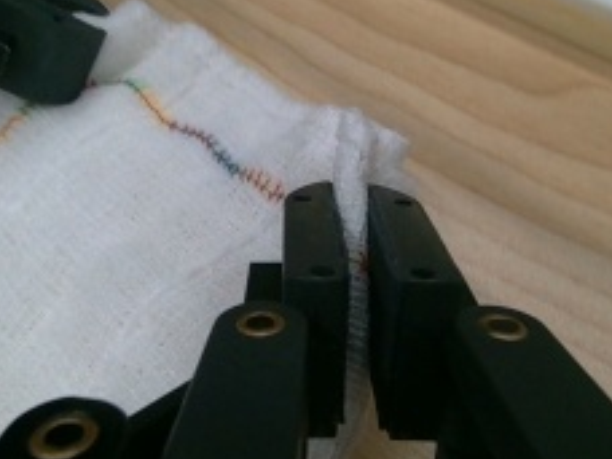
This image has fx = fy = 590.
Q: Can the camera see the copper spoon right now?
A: no
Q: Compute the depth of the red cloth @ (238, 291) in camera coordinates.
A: There isn't a red cloth in this view.
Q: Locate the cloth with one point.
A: (1, 256)
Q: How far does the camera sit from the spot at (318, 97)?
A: 0.150 metres
